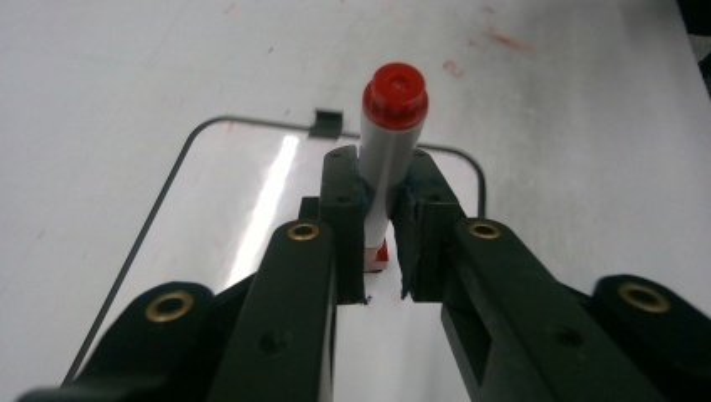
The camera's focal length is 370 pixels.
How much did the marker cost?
Can't tell from the photo.
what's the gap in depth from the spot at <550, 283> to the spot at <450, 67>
16.8 cm
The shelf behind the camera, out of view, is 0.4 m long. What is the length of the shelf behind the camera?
0.4 m
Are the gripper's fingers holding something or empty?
The fingers are closed around a marker.
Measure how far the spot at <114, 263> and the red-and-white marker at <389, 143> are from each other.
15.7 cm
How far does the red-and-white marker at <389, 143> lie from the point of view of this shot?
8.0 cm
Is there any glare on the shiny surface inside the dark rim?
Yes, a bright streak.
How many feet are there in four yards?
There are 12 feet in four yards.
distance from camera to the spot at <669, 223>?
17.6 cm
